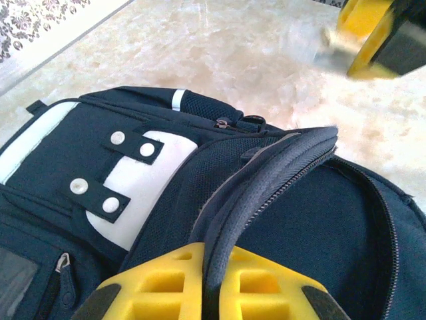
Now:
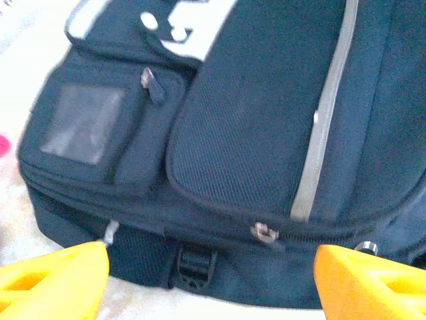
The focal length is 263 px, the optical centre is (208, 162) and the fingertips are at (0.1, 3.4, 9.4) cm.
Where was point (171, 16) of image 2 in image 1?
[107, 179]
